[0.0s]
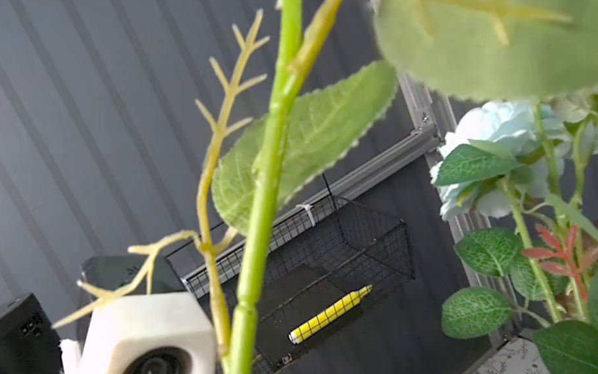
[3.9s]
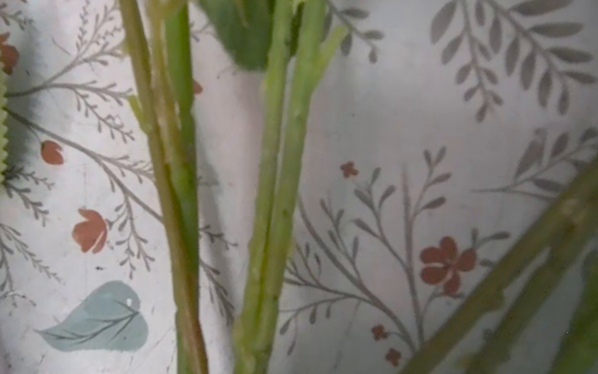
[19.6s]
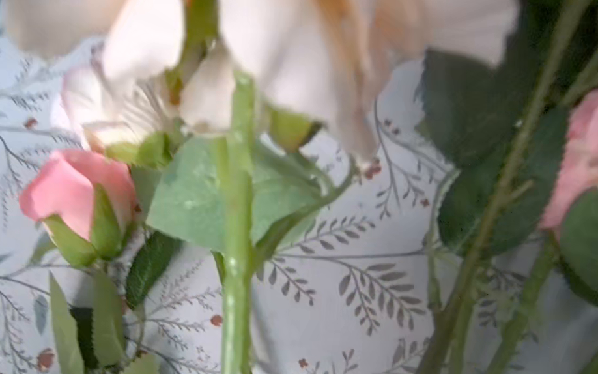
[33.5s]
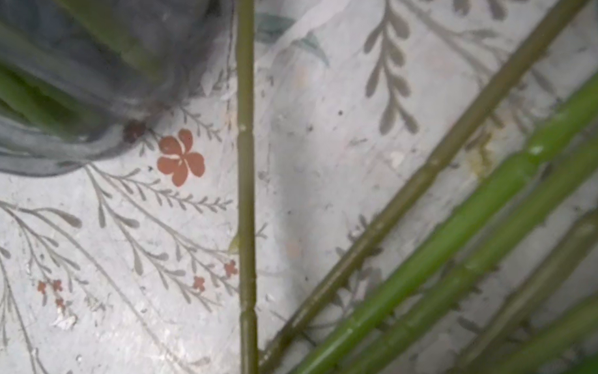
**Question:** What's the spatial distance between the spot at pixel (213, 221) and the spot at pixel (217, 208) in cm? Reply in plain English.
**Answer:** The distance of the spot at pixel (213, 221) from the spot at pixel (217, 208) is about 0.3 centimetres.

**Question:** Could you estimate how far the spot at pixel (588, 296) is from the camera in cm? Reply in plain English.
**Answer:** Looking through the camera, the spot at pixel (588, 296) is about 9.3 centimetres away.

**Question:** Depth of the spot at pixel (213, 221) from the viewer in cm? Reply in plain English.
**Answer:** The spot at pixel (213, 221) sits 11.3 centimetres from the camera.

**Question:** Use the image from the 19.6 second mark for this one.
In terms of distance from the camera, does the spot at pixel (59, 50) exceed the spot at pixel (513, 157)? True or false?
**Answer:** false

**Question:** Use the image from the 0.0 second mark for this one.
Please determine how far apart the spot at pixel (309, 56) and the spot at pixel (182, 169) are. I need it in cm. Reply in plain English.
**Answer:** The 3D distance between the spot at pixel (309, 56) and the spot at pixel (182, 169) comes to 54.5 centimetres.

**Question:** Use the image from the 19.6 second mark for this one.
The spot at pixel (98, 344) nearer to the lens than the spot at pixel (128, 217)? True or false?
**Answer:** true

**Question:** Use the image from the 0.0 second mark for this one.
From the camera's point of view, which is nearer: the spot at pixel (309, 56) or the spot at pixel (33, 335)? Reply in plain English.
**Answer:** Of the spot at pixel (309, 56) and the spot at pixel (33, 335), the camera is closer to the spot at pixel (309, 56).

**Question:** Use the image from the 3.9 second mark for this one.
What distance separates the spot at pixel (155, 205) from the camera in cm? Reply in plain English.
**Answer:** Seen from the camera, the spot at pixel (155, 205) lies at a depth of 11.8 centimetres.

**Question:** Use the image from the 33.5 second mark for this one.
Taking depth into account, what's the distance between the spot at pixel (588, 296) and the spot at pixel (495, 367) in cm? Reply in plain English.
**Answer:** Measured in 3D, the distance from the spot at pixel (588, 296) to the spot at pixel (495, 367) is 2.2 centimetres.

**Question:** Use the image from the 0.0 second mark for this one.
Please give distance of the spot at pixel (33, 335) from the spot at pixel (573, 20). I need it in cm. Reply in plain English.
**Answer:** The distance from the spot at pixel (33, 335) to the spot at pixel (573, 20) is 20.4 centimetres.

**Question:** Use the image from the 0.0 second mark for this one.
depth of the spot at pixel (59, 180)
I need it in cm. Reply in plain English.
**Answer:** Relative to the camera, the spot at pixel (59, 180) sits at a depth of 53.6 centimetres.

